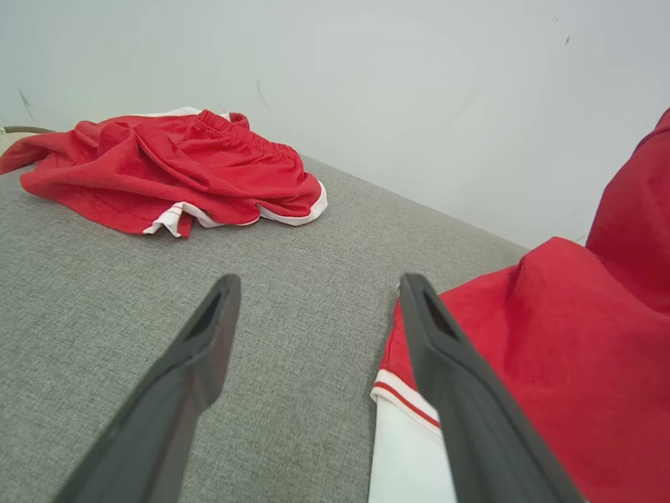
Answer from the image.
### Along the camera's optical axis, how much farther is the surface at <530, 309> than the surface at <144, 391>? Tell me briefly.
It's 0.189 m farther away.

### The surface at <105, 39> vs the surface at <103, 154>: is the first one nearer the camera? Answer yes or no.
No.

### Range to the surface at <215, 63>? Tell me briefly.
Roughly 0.613 m from the viewpoint.

